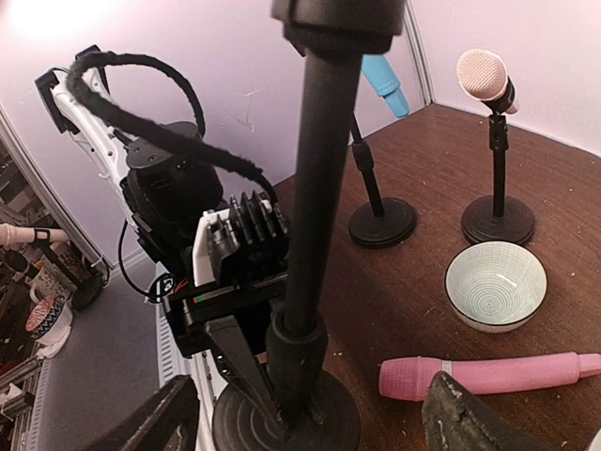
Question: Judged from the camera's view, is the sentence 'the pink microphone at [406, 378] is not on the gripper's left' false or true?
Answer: true

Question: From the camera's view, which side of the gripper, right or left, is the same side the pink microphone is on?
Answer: right

